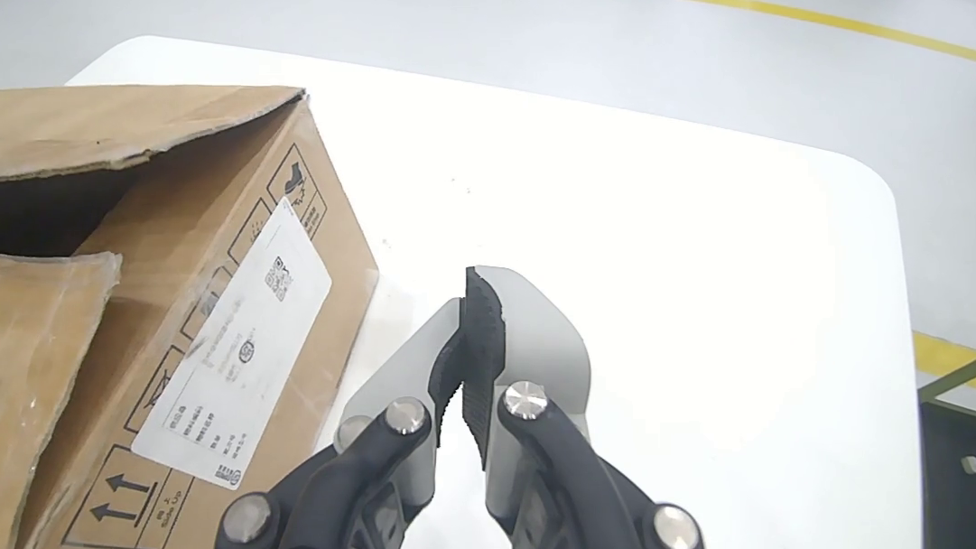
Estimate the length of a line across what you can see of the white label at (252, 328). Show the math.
True span: about 12.3 cm
Edges: (181, 473), (304, 226)
Apparent span = sqrt((304 - 181)^2 + (473 - 226)^2) = 276 px
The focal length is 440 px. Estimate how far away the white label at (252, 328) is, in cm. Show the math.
Distance from the camera = focal length * true span / apparent span = 440 * 12.3 / 276 = 19.6 cm
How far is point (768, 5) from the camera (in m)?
1.593
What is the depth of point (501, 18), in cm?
167.8
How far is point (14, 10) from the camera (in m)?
2.290
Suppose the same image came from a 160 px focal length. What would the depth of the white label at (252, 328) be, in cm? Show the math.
Distance from the camera = focal length * true span / apparent span = 160 * 12.3 / 276 = 7.1 cm
